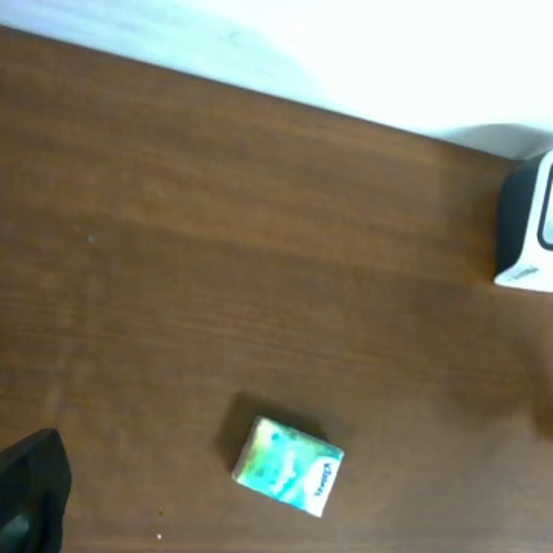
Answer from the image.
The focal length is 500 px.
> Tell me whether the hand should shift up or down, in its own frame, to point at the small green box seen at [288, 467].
down
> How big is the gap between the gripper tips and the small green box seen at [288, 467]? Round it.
31 cm
